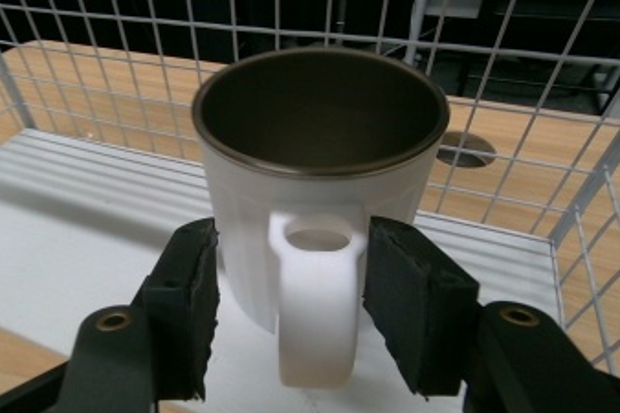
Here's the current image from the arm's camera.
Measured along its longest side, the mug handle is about 4.7 centimeters.
